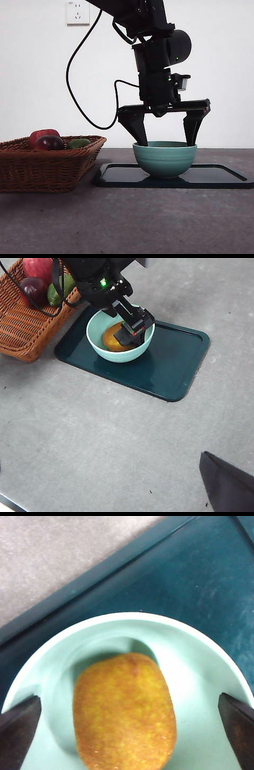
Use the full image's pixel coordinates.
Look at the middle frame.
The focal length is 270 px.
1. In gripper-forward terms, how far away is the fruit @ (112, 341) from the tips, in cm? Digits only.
37.8
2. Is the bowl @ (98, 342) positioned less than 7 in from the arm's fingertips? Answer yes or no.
no
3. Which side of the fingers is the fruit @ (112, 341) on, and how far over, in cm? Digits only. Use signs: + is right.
2.3
